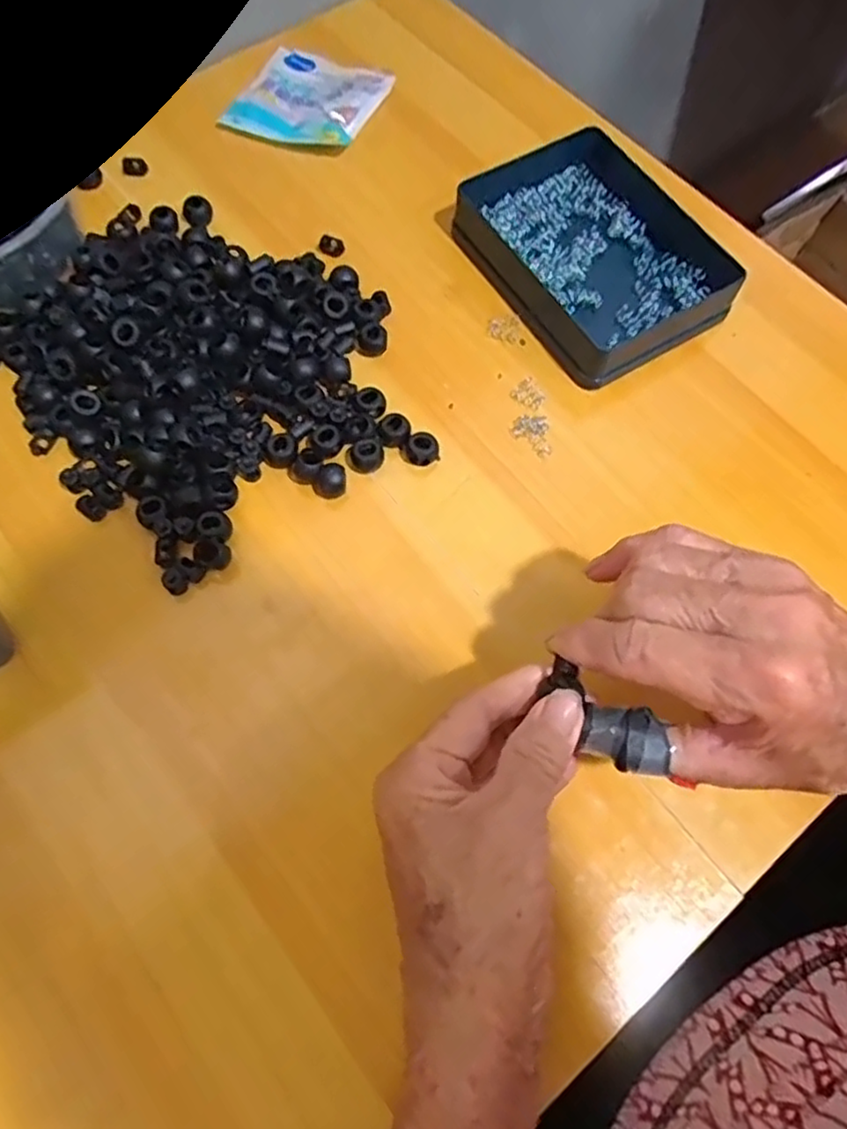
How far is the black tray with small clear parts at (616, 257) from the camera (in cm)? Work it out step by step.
Edges: (517, 157), (675, 346)
Real size ≈ 14.9 cm
Size in pixels = √((675 - 517)² + (346 - 157)²) = 246 px
Focal length ≈ 680 px
Depth = focal length · real size / size in pixels = 680 · 14.9 / 246 = 41.2 cm
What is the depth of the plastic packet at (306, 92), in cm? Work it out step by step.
Edges: (219, 125), (394, 77)
Real size ≈ 12.7 cm
Size in pixels = √((394 - 219)² + (125 - 77)²) = 181 px
Depth = focal length · real size / size in pixels = 680 · 12.7 / 181 = 47.7 cm
